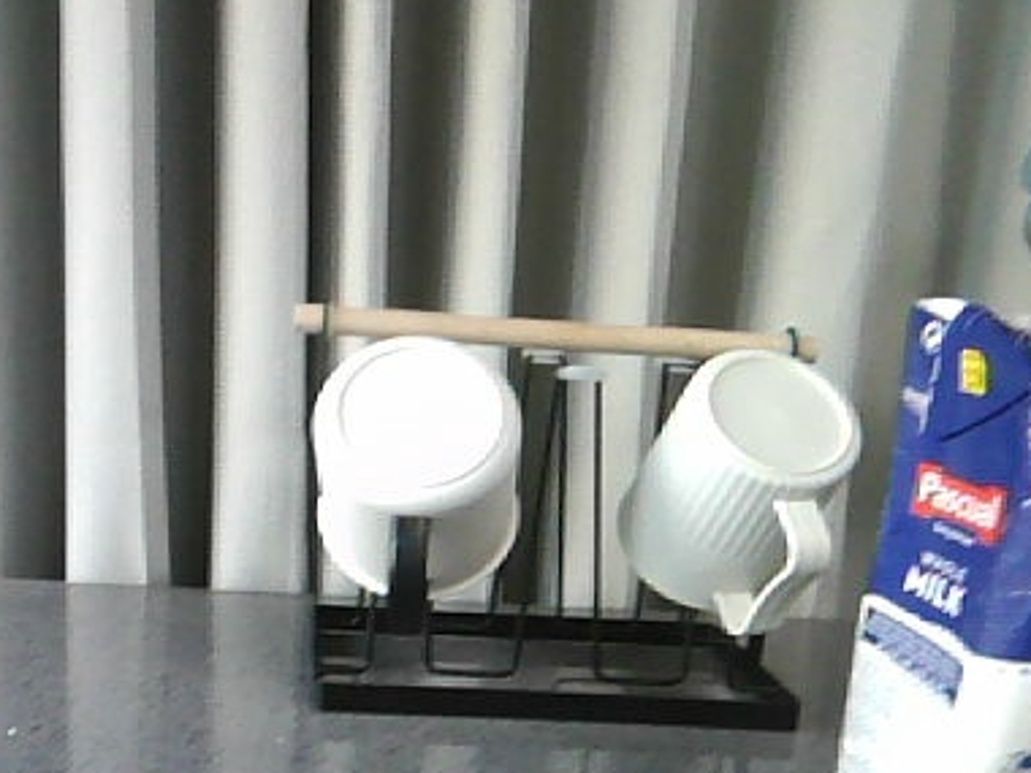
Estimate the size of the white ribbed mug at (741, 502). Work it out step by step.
True span: about 11.5 cm
Edge pixels: (685, 602), (814, 373)
Span in pixels = sqrt((814 - 685)^2 + (602 - 373)^2) = 263 px
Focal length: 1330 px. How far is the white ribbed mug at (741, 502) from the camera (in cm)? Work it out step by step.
Distance = focal length * true span / span in pixels = 1330 * 11.5 / 263 = 58.2 cm
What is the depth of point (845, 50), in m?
0.72
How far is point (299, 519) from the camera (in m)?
0.77
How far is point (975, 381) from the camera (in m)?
0.38
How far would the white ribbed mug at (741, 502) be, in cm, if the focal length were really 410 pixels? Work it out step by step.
Distance = focal length * true span / span in pixels = 410 * 11.5 / 263 = 17.9 cm
